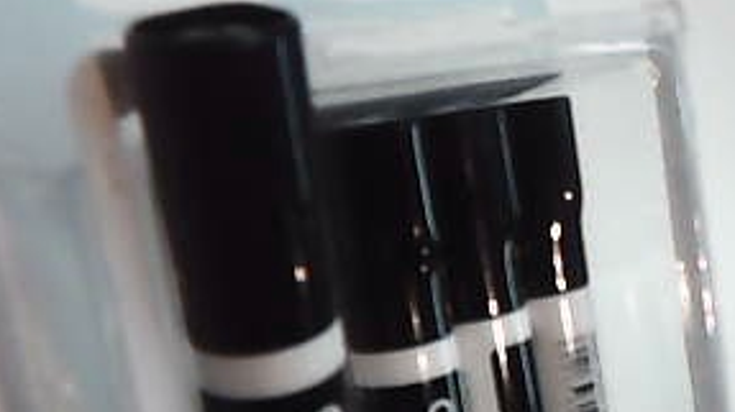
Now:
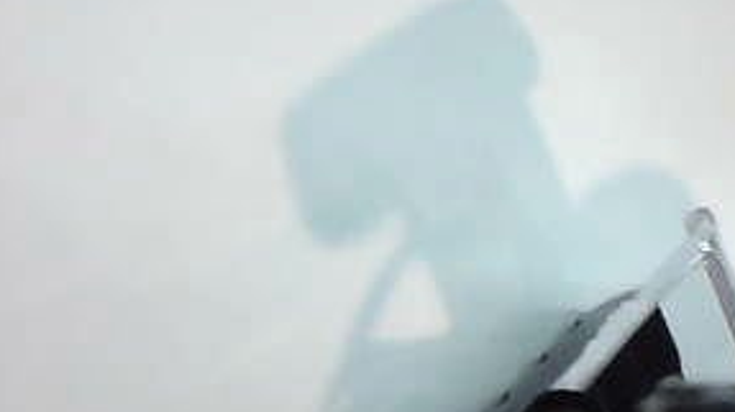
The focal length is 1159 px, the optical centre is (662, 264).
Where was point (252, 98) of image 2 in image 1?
out of view
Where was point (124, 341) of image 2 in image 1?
out of view
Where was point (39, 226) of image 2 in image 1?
out of view
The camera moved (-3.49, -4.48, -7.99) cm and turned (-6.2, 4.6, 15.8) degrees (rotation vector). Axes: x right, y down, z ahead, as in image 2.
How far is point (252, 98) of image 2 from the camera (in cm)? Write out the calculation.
Match in image 1: out of view, so can't triangulate
Depth by eye ≈ 20.1 cm
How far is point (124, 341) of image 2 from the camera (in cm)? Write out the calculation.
Match in image 1: out of view, so can't triangulate
Depth by eye ≈ 17.3 cm
